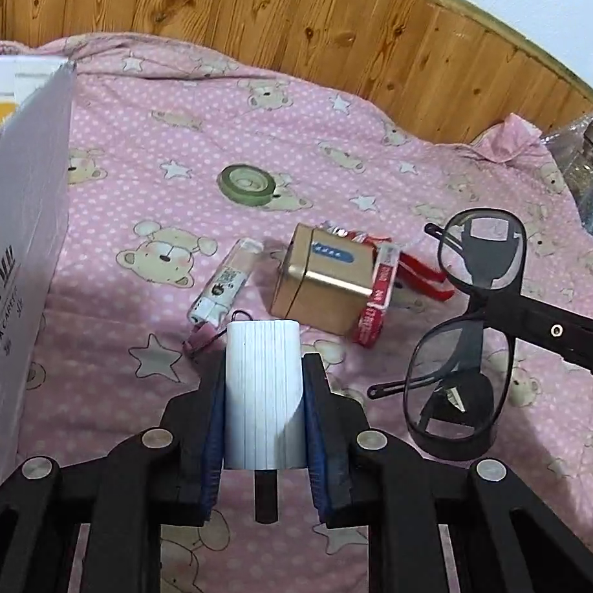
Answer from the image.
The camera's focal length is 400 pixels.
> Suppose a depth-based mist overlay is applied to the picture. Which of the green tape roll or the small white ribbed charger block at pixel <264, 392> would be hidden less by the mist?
The small white ribbed charger block.
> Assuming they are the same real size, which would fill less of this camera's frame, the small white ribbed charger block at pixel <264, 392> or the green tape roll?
The green tape roll.
